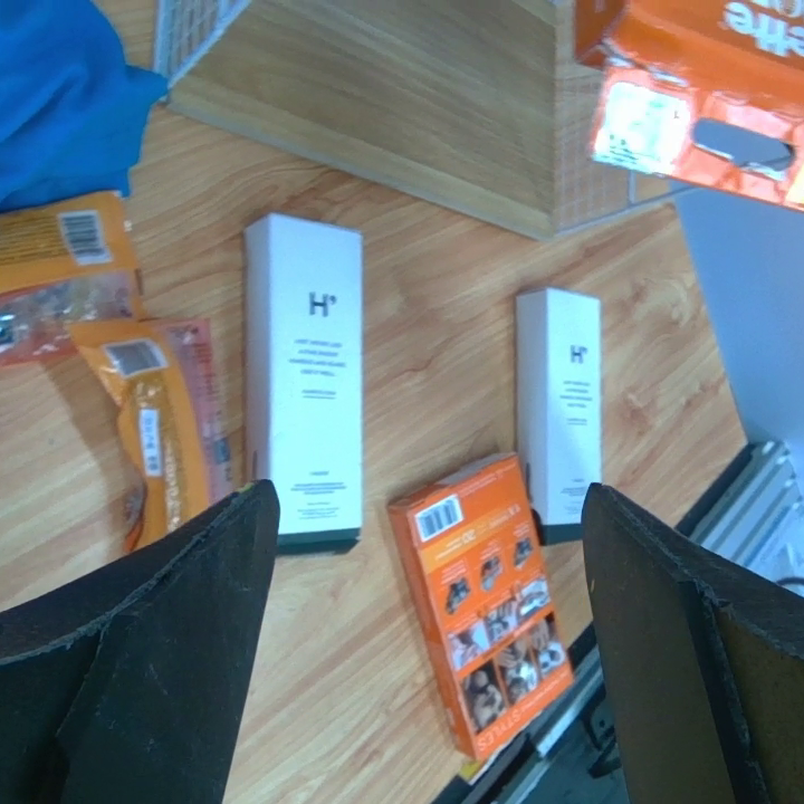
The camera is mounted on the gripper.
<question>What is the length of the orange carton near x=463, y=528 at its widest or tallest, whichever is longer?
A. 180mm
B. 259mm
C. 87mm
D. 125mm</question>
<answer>A</answer>
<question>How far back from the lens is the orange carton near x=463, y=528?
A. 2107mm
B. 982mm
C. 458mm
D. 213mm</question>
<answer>C</answer>
